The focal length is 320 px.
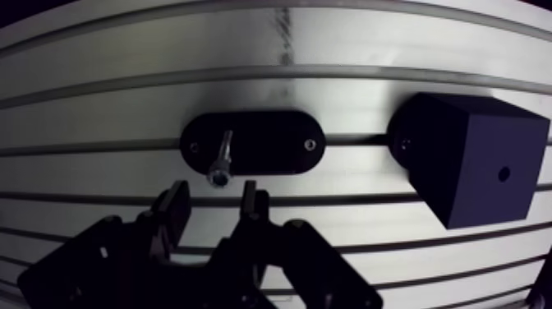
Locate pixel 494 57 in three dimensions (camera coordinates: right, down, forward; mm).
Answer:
(180, -86, 197)

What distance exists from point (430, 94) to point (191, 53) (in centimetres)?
17.0

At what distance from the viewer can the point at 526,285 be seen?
0.950 ft

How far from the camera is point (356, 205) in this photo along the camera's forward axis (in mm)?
248

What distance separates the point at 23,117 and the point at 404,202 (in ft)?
1.162

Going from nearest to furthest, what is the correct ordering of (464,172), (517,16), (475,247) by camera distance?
1. (464,172)
2. (517,16)
3. (475,247)

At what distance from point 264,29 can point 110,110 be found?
13.4cm

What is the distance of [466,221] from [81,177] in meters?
0.306

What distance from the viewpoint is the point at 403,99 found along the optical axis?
0.215m

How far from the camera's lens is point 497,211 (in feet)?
0.551

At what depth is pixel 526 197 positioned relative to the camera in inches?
6.48

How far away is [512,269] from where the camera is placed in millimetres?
278

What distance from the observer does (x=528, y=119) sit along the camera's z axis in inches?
5.75

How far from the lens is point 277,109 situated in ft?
0.724

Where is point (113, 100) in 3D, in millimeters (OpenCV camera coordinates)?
(-124, -49, 220)

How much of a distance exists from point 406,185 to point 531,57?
6.58 inches

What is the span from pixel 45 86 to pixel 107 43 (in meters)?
0.076

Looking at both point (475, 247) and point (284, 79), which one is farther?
point (475, 247)

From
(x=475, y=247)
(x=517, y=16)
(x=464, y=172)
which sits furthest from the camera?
(x=475, y=247)

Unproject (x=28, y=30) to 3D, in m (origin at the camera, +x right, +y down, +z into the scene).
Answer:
(-0.215, -0.116, 0.196)

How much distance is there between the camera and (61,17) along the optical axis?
19.4cm

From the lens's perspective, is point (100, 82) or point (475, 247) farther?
point (475, 247)

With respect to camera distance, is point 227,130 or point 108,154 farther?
point 108,154
